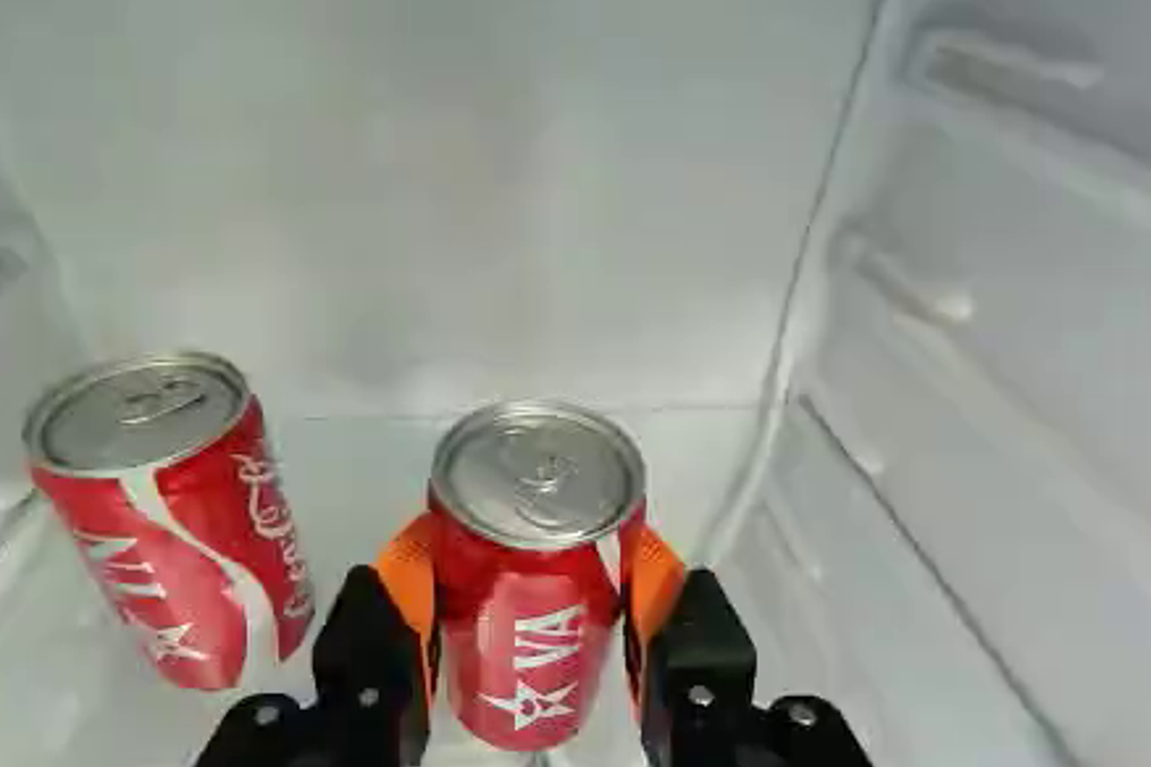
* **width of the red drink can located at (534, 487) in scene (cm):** 5.0
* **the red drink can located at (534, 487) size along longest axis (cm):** 11.2
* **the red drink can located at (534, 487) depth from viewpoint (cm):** 16.8
